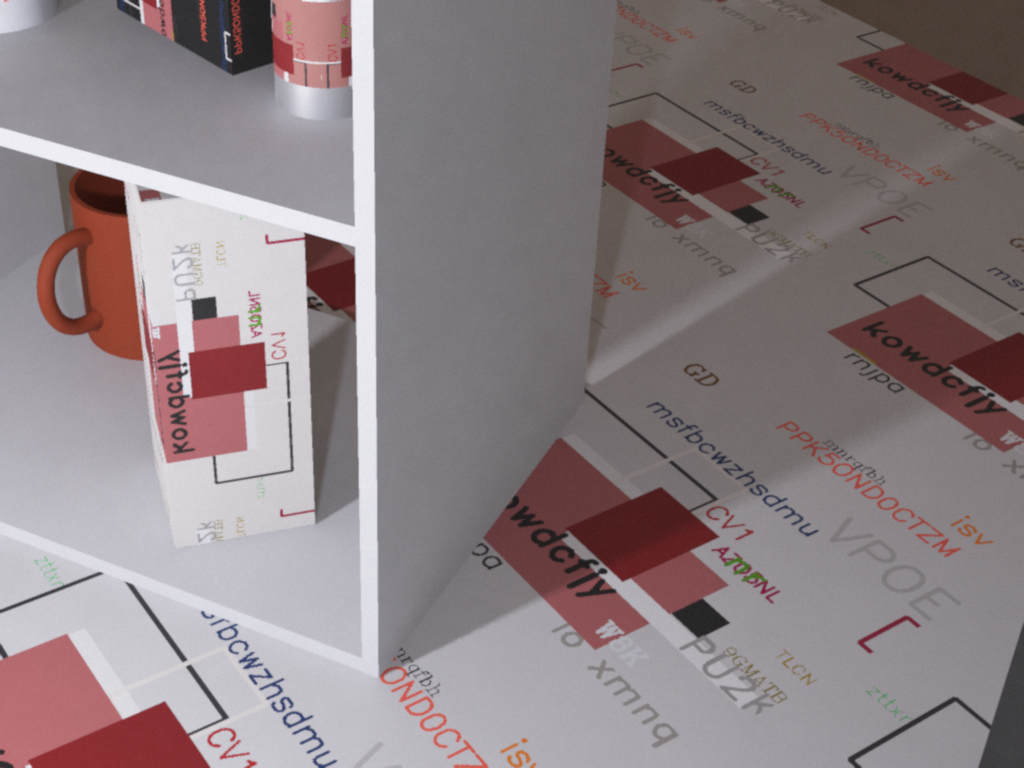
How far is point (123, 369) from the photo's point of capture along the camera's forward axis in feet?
3.088

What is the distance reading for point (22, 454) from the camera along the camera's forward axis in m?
0.873

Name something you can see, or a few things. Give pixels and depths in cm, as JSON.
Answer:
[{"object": "box", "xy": [224, 366], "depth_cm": 76.2}]

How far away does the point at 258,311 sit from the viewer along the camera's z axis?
751 mm

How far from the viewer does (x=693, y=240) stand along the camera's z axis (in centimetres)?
110.8

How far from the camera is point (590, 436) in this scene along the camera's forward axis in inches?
36.31

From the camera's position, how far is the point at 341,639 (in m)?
0.770

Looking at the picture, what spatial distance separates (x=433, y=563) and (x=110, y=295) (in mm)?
275

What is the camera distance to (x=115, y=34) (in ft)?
2.496

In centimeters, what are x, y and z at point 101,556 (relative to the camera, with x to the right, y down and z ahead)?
(-20.6, 8.7, 81.0)

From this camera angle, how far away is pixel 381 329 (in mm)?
652

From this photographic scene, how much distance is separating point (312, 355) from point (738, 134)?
442mm

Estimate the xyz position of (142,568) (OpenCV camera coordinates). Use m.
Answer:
(-0.184, 0.092, 0.804)

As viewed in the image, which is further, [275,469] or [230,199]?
[275,469]

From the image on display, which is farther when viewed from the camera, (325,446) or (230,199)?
(325,446)

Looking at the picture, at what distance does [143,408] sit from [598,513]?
264mm

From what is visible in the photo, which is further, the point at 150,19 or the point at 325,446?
the point at 325,446

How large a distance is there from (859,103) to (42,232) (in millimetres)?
649
